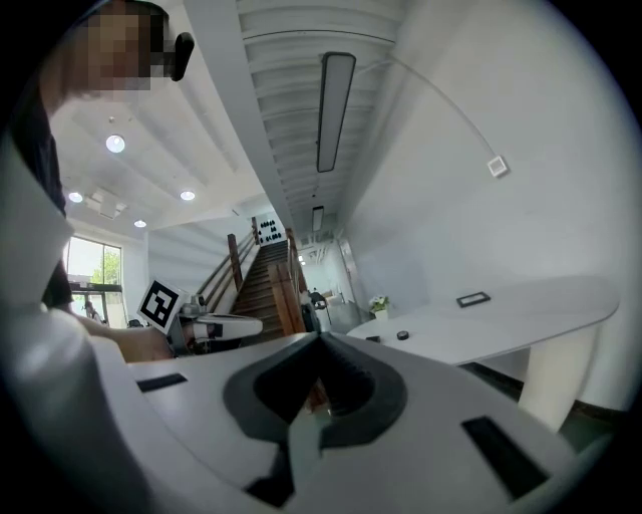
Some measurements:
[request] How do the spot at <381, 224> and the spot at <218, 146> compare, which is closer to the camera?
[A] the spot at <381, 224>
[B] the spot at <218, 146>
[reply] A
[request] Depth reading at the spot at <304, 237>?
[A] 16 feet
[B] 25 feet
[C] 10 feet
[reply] A
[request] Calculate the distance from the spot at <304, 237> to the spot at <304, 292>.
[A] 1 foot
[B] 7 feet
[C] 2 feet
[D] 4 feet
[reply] B
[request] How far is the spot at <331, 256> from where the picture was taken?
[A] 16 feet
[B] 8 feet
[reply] A
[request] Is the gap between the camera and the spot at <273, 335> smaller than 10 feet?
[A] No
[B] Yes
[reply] B
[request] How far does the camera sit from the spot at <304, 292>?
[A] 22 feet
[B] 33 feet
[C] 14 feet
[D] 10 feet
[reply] D
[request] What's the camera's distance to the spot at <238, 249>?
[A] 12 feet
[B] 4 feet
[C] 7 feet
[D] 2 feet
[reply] A
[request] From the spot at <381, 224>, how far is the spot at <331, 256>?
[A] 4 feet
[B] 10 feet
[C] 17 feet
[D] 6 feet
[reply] B
